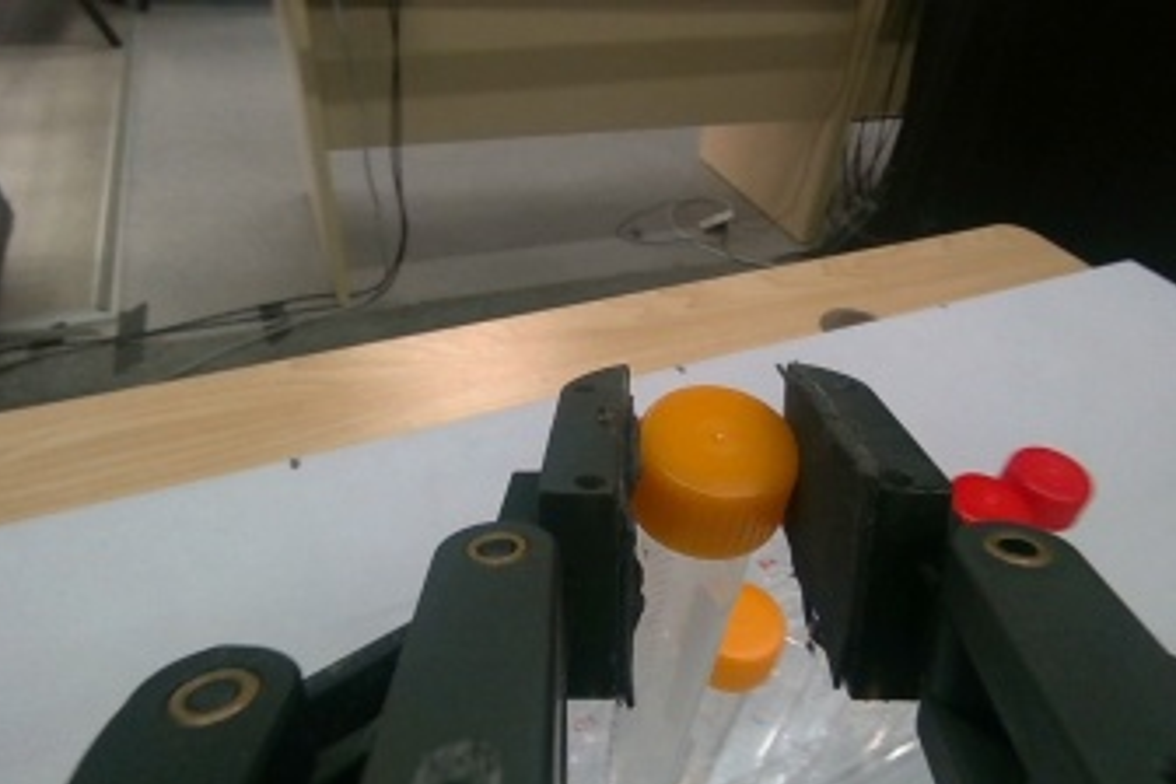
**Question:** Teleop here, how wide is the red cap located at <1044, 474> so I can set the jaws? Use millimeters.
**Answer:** About 20 mm.

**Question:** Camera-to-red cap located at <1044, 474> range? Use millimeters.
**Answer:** About 190 mm.

